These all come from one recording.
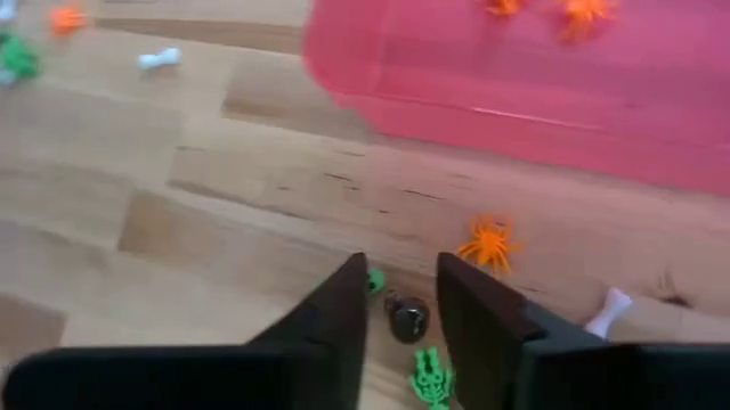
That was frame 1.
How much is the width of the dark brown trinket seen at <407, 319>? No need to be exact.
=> approximately 2cm
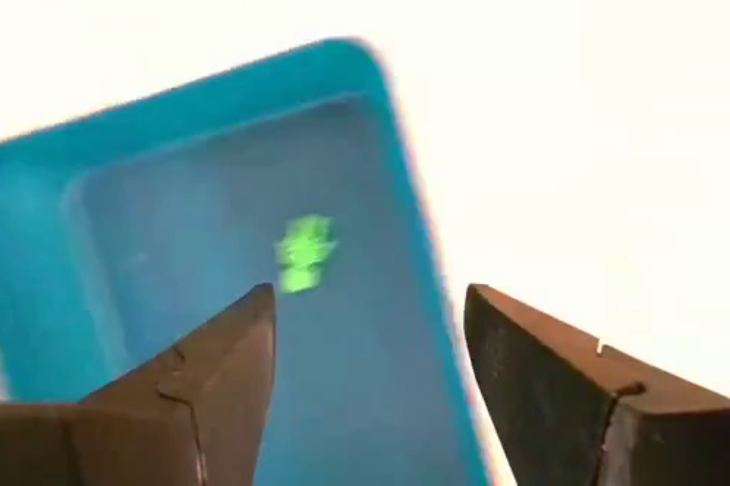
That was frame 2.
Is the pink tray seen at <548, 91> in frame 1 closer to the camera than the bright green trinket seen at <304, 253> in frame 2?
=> yes
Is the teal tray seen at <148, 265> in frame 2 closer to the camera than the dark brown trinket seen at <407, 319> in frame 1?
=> no
